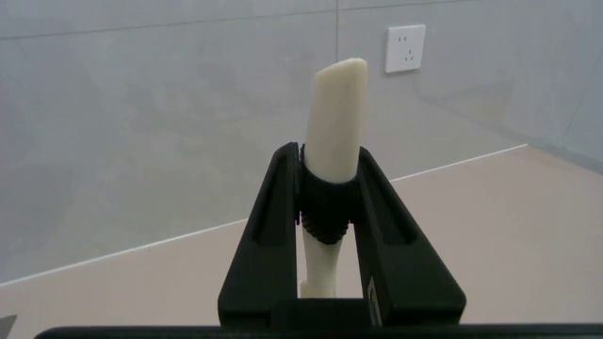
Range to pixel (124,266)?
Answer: Approx. 57.4 cm
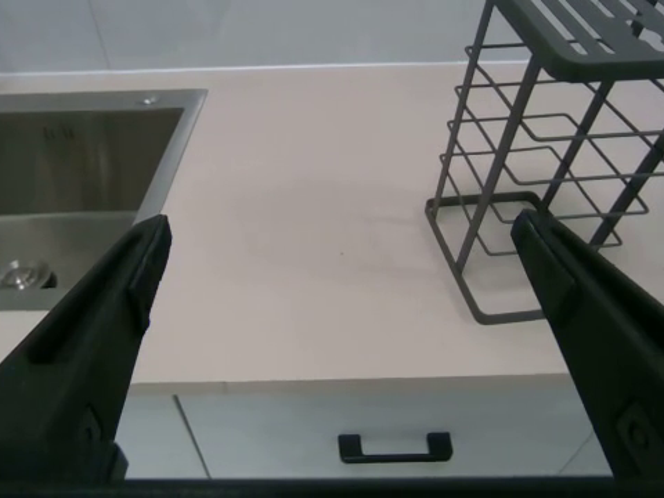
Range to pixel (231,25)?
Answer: Approx. 69.8 cm
